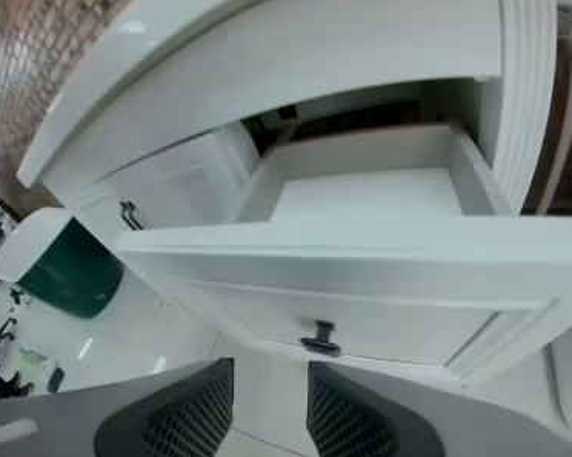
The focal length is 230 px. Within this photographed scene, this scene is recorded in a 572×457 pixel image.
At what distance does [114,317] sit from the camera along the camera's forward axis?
104.2cm

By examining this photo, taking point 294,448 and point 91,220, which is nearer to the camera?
point 294,448

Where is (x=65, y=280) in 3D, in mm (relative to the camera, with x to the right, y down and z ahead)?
(-1217, 266, 953)

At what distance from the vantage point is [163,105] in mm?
256

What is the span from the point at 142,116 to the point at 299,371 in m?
0.680

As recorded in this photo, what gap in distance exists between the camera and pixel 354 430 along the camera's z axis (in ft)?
0.211

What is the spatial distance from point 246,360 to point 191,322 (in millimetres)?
311

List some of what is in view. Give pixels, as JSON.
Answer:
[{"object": "small dark knob", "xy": [317, 340]}]

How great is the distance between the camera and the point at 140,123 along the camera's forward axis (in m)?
0.284

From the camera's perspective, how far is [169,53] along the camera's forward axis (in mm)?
198

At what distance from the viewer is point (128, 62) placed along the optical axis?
0.190 metres

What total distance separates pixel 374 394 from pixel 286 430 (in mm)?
629

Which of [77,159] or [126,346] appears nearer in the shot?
[77,159]

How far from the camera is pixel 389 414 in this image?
0.054 metres

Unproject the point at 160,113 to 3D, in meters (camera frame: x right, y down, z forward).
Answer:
(-0.161, -0.154, 0.266)

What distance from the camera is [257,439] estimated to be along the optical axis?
0.488 meters

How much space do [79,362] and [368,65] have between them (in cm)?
167.8

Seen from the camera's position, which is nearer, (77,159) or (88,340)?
(77,159)
